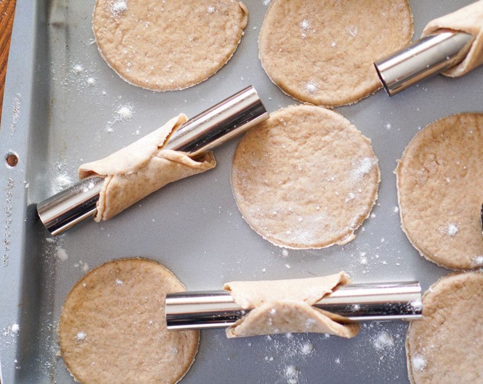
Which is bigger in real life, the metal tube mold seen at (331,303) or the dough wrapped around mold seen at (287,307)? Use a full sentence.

Of the metal tube mold seen at (331,303) and the dough wrapped around mold seen at (287,307), the bigger one in real life is the metal tube mold.

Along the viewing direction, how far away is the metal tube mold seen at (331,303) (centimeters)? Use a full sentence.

The metal tube mold seen at (331,303) appears at a camera distance of 41.1 cm.

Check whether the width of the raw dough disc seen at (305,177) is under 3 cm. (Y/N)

N

